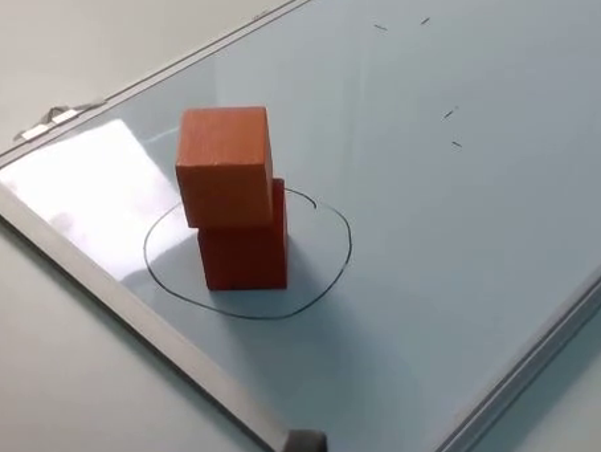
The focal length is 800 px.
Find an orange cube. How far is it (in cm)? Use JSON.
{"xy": [224, 163], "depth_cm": 43.0}
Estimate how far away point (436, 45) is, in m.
0.681
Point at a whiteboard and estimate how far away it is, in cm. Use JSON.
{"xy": [501, 115], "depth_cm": 61.4}
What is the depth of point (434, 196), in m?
0.555
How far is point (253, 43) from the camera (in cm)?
69.0
